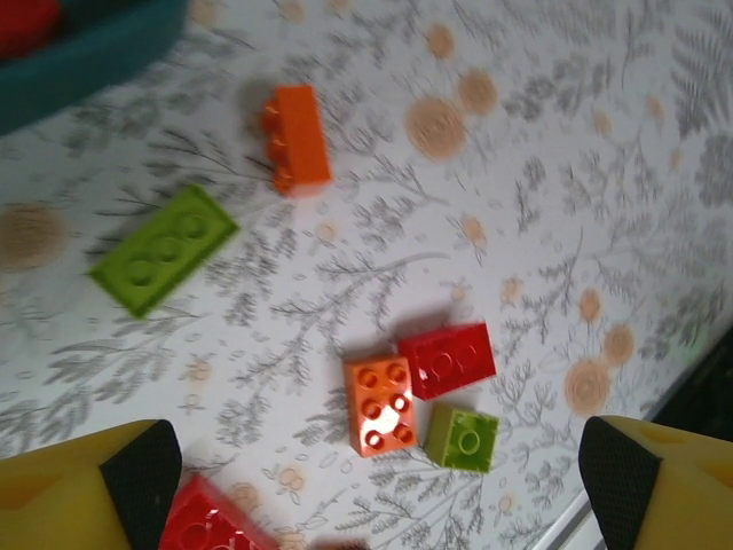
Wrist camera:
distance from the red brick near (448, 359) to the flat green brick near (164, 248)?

0.155 metres.

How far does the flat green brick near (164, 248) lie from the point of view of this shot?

0.207 metres.

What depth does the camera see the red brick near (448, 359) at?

0.244 metres.

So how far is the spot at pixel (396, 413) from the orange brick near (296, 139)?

0.147 metres.

